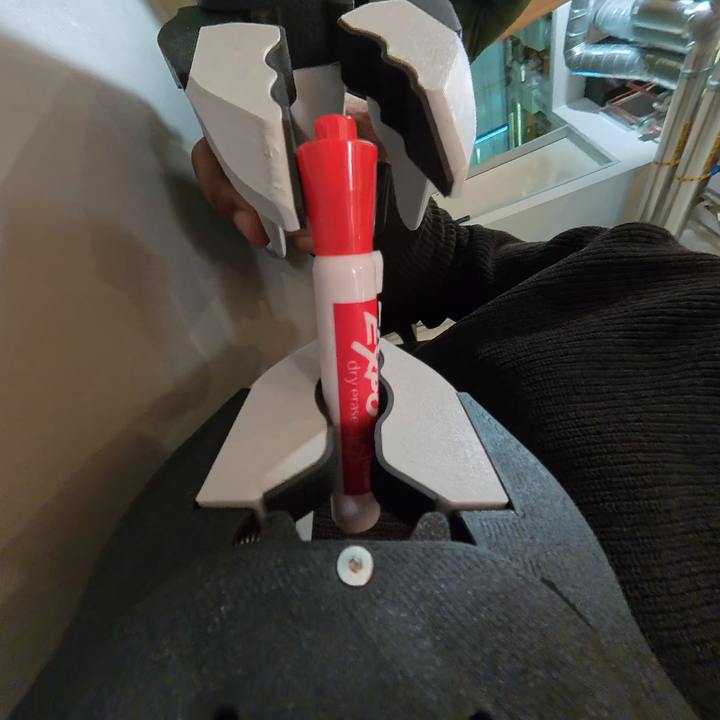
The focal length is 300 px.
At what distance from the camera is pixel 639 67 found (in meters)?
2.345

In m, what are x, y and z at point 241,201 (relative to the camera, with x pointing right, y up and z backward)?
(-0.051, 0.068, -0.129)

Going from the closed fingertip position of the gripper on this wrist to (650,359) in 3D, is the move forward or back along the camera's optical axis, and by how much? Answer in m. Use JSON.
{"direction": "forward", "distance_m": 0.063}

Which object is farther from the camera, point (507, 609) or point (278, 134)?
point (278, 134)

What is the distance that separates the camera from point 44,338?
0.084 m

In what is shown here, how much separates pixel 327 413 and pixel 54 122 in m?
0.133

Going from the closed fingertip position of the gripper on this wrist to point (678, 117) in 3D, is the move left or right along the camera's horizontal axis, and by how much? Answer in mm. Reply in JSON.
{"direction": "right", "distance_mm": 2087}

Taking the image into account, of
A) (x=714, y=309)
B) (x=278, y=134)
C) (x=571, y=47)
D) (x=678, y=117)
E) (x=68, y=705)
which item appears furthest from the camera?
(x=571, y=47)

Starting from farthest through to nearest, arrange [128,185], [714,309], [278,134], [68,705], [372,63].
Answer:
[714,309] > [128,185] > [372,63] > [278,134] > [68,705]

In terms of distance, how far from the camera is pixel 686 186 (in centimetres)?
213.3

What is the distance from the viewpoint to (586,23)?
267.9cm

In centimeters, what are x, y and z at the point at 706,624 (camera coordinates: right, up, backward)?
(16.3, -12.4, -14.2)

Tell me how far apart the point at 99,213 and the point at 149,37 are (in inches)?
4.79

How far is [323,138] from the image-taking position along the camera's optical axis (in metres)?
0.063

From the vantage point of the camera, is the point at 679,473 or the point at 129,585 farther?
the point at 679,473

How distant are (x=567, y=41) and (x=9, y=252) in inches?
179.48

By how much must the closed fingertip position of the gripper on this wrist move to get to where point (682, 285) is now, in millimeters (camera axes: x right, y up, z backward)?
(256, 50, -94)

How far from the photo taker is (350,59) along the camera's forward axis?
100 millimetres

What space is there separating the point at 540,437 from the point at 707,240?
3.648 metres

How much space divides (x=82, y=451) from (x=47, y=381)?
2.1cm

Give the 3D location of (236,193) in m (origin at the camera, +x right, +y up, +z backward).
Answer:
(-0.053, 0.071, -0.129)

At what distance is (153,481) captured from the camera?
68 millimetres

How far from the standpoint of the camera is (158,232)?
128mm

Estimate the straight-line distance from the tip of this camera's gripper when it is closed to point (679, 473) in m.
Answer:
0.197

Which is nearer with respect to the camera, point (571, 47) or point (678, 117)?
point (678, 117)

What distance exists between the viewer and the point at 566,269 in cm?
25.7
